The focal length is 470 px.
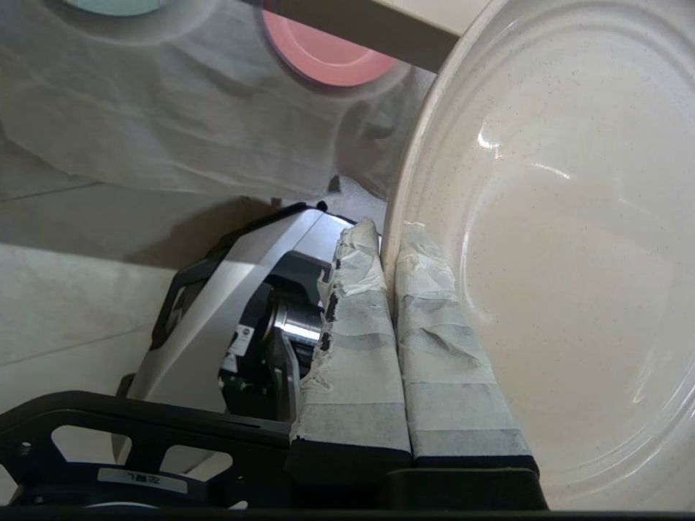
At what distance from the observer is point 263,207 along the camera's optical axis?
106.4cm

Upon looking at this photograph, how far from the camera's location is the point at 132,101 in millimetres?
553

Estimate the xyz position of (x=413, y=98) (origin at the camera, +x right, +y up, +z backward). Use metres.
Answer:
(0.091, 0.217, -0.625)

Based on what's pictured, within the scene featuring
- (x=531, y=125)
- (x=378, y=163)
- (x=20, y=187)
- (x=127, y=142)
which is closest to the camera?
(x=531, y=125)

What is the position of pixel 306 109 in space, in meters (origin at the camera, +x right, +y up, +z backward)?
(-0.050, 0.192, -0.593)

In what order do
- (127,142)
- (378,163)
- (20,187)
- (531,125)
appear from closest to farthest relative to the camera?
(531,125)
(127,142)
(378,163)
(20,187)

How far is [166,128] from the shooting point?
593 mm

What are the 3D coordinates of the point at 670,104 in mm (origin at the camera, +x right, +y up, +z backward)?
(122, 59, -174)

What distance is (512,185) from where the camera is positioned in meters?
0.168

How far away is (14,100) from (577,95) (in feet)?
1.974

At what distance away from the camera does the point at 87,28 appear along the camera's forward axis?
1.587 feet

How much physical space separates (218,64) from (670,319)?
50.6 centimetres

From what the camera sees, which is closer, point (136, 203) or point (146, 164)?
point (146, 164)

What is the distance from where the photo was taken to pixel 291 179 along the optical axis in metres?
0.717

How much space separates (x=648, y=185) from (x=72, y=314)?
3.395ft

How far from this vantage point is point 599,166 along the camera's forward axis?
0.175 meters

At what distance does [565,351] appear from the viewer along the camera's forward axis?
183 millimetres

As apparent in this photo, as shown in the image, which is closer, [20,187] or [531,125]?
[531,125]

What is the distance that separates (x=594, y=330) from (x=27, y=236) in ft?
3.331

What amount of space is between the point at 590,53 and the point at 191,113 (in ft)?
1.677

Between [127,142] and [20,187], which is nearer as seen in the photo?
[127,142]

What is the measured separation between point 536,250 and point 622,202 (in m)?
0.041

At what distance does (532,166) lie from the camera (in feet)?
0.554
